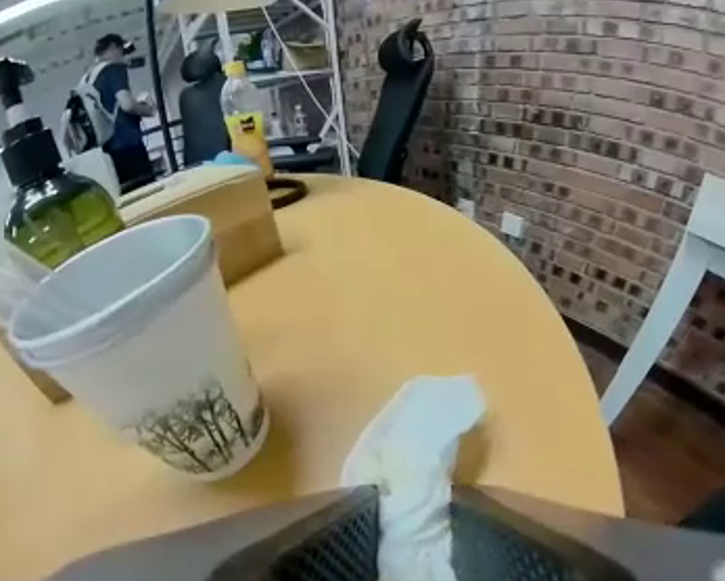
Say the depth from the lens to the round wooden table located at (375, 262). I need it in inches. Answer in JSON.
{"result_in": 10.7}
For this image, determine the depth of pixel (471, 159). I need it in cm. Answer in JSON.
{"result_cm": 126.9}
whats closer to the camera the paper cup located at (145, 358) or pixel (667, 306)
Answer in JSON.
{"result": "paper cup located at (145, 358)"}
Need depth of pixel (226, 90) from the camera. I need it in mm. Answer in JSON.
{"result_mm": 474}
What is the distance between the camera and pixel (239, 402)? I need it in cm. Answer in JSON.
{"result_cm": 11.6}
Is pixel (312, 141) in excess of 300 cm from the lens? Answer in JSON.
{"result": false}
